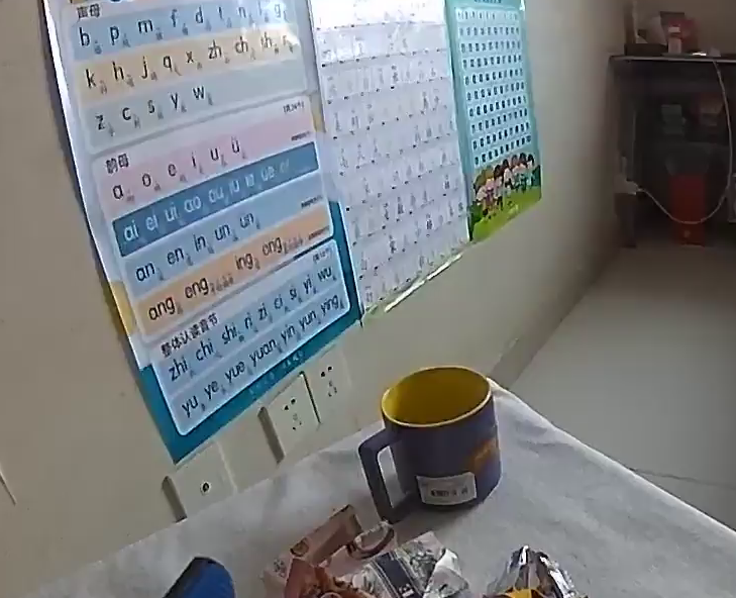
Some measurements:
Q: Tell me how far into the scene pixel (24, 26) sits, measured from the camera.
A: 49.7 cm
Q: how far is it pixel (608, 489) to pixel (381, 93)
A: 73.1 cm
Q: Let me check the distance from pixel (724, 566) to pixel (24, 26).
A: 74.3 cm
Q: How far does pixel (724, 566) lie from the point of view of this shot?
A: 33.1 cm
